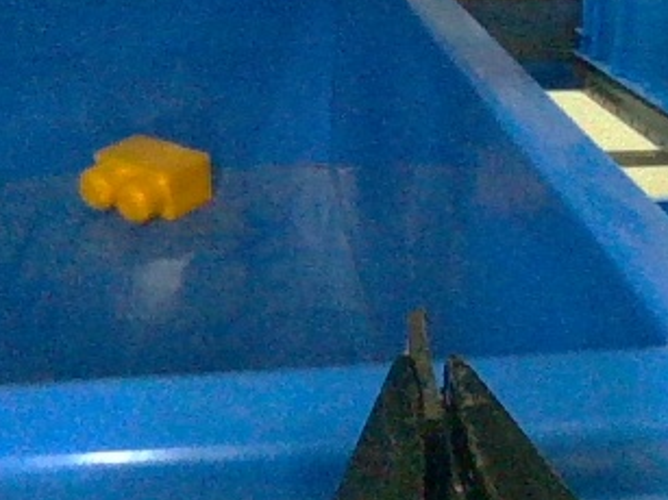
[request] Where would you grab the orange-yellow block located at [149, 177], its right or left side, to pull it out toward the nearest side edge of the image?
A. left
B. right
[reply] A. left
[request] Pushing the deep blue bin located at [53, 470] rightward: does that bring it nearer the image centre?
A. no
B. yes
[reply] B. yes
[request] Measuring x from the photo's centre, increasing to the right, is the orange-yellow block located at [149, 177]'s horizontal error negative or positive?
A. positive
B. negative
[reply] B. negative
